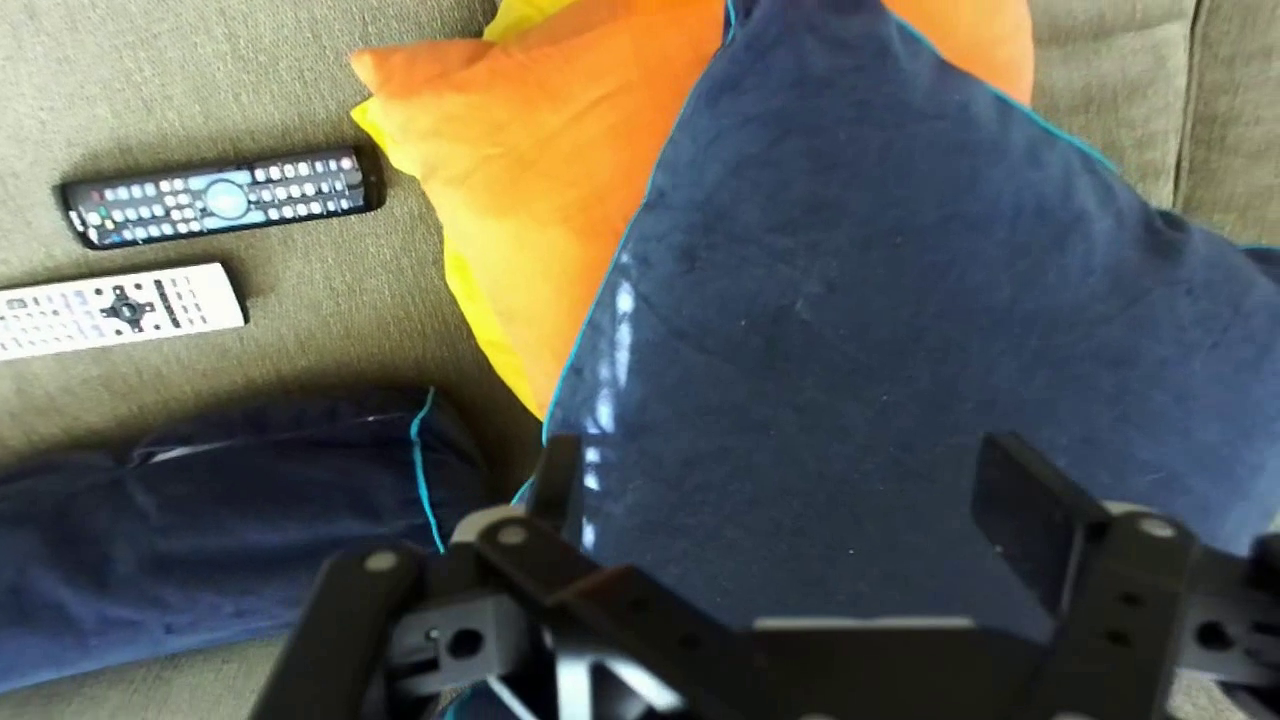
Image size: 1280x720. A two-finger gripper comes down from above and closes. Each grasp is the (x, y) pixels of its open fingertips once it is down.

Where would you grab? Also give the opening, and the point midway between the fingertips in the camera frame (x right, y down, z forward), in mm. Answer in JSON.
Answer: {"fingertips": [[207, 145], [241, 239]], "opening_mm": 69, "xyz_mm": [-304, -124, 531]}

